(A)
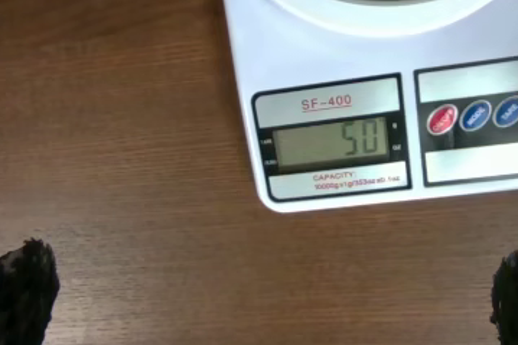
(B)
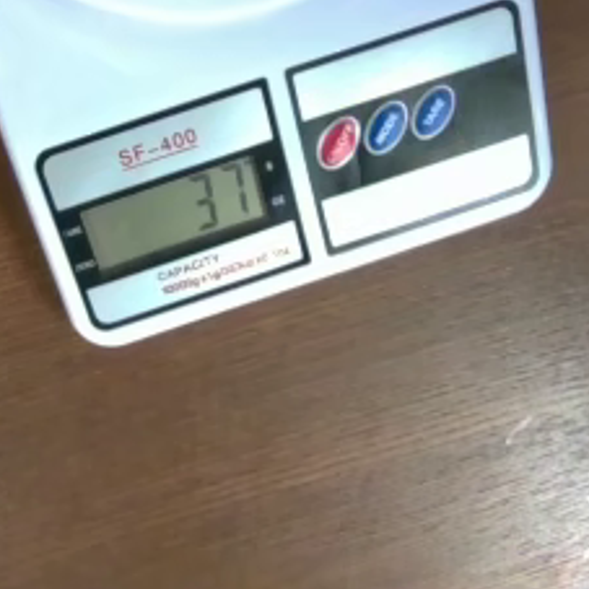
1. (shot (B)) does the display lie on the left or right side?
Left
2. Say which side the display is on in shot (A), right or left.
Right
